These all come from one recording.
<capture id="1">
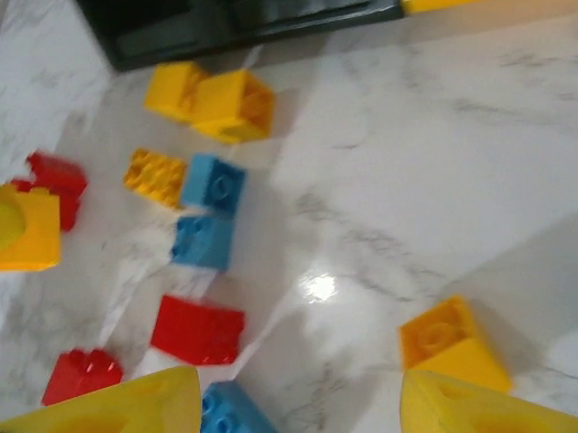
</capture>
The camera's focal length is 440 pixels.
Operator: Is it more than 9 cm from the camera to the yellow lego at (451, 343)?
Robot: Yes
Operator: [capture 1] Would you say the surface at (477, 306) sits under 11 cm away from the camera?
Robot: No
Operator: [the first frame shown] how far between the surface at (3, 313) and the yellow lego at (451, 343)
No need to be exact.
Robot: As the crow flies, the surface at (3, 313) to the yellow lego at (451, 343) is 42 cm.
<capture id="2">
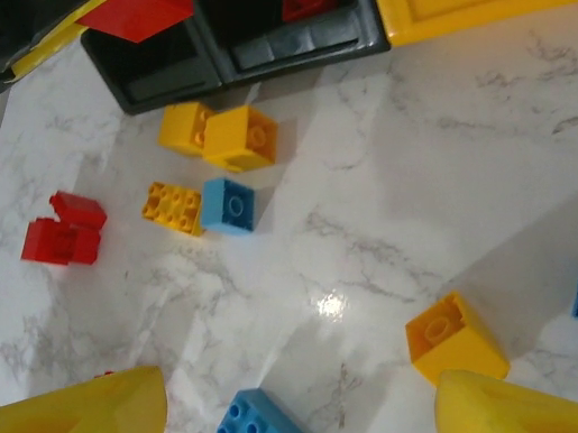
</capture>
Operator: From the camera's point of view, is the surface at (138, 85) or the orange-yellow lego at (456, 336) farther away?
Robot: Of the two, the orange-yellow lego at (456, 336) and the surface at (138, 85), the farther is the surface at (138, 85).
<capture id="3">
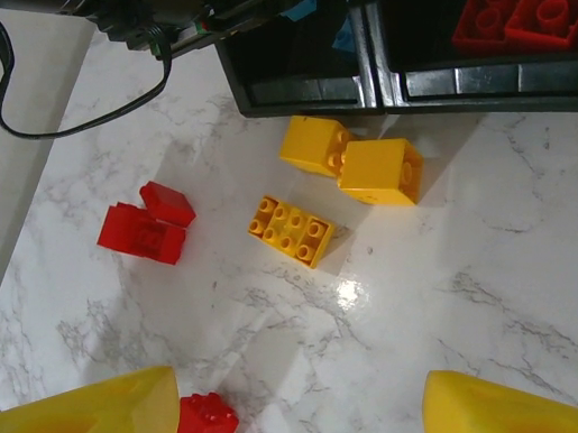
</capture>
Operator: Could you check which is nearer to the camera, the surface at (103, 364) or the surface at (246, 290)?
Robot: The nearer to the camera, of the surface at (103, 364) and the surface at (246, 290), is the surface at (246, 290).
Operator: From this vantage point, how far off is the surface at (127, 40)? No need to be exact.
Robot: Seen from the camera, the surface at (127, 40) lies at a depth of 23 cm.
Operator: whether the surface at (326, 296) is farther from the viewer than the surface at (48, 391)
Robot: No
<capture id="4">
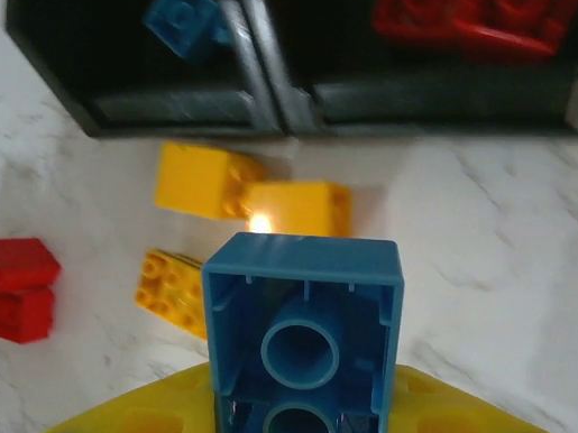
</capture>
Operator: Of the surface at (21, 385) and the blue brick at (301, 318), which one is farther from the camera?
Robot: Of the blue brick at (301, 318) and the surface at (21, 385), the one sitting further away is the surface at (21, 385).
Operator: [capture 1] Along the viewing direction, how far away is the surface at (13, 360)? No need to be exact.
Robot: The picture puts the surface at (13, 360) at a depth of 39 cm.
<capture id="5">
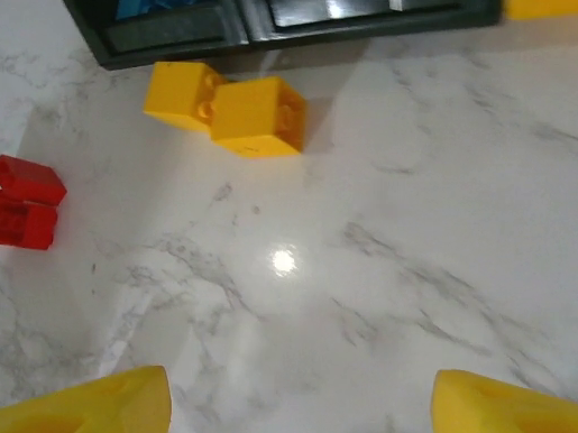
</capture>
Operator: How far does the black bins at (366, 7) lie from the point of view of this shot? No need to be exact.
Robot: The picture puts the black bins at (366, 7) at a depth of 20 cm.
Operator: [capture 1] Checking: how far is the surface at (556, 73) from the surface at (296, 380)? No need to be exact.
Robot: distance from the surface at (556, 73) to the surface at (296, 380) is roughly 19 cm
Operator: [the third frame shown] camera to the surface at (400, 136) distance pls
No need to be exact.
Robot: Relative to the camera, the surface at (400, 136) sits at a depth of 29 cm.
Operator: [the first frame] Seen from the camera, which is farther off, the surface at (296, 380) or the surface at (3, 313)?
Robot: Checking the surface at (296, 380) against the surface at (3, 313), the farther from the camera turns out to be the surface at (3, 313).
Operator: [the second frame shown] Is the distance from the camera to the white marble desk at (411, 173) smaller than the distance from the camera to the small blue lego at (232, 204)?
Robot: Yes
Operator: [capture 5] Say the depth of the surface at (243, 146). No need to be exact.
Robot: The estimated depth of the surface at (243, 146) from the camera is 24 cm.
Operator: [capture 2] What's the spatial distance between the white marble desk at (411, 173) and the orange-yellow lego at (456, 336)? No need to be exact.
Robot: A string stretched from the white marble desk at (411, 173) to the orange-yellow lego at (456, 336) would measure 10 cm.
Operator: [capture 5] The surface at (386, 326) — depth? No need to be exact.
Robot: The distance from the camera to the surface at (386, 326) is 21 cm.
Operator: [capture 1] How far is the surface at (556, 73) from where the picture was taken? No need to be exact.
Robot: From where the picture was taken, the surface at (556, 73) is about 19 cm away.
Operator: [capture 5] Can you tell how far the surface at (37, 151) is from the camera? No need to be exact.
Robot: The surface at (37, 151) appears at a camera distance of 36 cm.
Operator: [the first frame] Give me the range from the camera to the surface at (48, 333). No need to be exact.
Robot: The distance from the camera to the surface at (48, 333) comes out to 37 cm.
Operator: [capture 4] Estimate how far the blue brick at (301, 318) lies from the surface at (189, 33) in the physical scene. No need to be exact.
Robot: The Euclidean distance from the surface at (189, 33) to the blue brick at (301, 318) measures 19 cm.
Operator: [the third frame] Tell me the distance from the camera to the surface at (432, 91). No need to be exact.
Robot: In camera coordinates, the surface at (432, 91) has a depth of 25 cm.
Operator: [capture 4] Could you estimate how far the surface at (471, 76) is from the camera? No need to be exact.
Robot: From where the picture was taken, the surface at (471, 76) is about 15 cm away.
